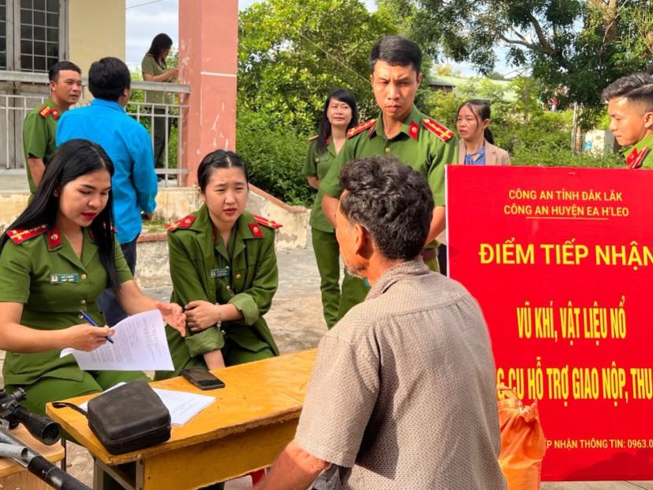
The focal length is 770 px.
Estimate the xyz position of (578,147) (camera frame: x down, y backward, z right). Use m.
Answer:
(-2.10, -16.64, 5.40)

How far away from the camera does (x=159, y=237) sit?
271 inches

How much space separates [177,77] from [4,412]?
20.4ft

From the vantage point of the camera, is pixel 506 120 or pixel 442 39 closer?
pixel 442 39

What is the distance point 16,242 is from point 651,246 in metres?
2.35

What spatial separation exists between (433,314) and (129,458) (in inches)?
34.2

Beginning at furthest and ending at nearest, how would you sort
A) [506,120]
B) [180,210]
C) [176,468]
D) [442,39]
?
[506,120] > [442,39] > [180,210] > [176,468]

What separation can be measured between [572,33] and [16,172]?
1132 cm

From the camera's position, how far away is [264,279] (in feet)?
11.0

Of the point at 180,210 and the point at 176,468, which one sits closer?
the point at 176,468

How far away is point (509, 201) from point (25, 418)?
6.06ft

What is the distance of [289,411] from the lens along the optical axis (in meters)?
2.33

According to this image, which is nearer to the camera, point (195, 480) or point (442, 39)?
point (195, 480)

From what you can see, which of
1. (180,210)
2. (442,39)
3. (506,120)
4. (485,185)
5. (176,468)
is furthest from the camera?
(506,120)

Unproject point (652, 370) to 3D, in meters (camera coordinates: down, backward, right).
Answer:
(0.47, -2.98, 1.22)

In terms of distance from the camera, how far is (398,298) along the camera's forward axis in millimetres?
1721

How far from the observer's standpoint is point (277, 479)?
1.80 metres

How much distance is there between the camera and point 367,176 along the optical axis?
1.83 metres

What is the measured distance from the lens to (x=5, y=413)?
2054 millimetres

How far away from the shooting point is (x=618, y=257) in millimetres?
2972

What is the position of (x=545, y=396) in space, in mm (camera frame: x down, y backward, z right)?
(565, -2948, 817)

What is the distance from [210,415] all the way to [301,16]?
1574 centimetres

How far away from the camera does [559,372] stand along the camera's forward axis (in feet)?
9.70
